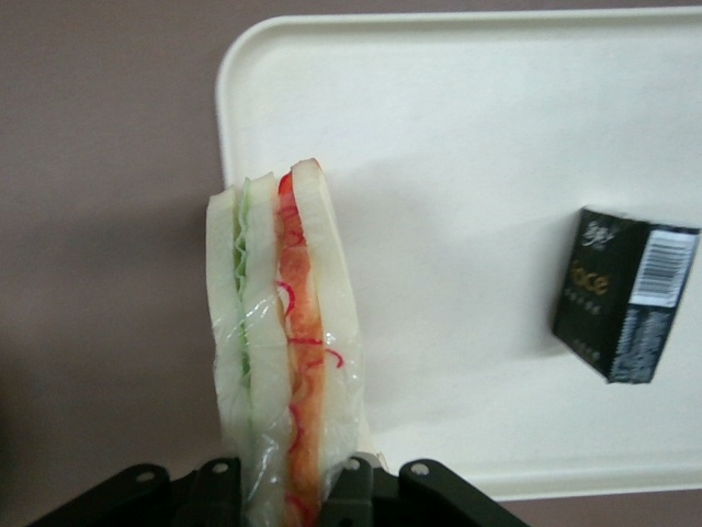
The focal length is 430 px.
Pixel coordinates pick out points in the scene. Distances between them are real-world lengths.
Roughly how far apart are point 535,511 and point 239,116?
300mm

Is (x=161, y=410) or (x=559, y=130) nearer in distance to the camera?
(x=559, y=130)

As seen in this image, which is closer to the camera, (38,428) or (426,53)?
(426,53)

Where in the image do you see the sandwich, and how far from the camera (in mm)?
(282, 339), 132 mm

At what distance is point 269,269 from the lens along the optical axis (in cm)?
14.4

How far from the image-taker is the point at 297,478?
114 mm

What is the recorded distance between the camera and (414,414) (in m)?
0.254

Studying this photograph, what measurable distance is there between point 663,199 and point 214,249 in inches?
9.14

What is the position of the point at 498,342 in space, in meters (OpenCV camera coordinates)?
(0.083, 0.042, 0.245)

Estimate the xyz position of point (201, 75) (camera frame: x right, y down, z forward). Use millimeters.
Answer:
(-73, -93, 203)

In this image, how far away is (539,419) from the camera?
260 mm

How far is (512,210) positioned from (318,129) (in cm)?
11.0

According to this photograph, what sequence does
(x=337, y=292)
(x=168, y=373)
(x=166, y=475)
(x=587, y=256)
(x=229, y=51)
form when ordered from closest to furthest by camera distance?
(x=166, y=475)
(x=337, y=292)
(x=229, y=51)
(x=587, y=256)
(x=168, y=373)

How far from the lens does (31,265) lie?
222 millimetres

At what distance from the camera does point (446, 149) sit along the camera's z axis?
21.6 centimetres

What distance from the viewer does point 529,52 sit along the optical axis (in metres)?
0.206

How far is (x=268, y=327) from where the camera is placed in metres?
0.135

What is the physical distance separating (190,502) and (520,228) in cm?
20.0
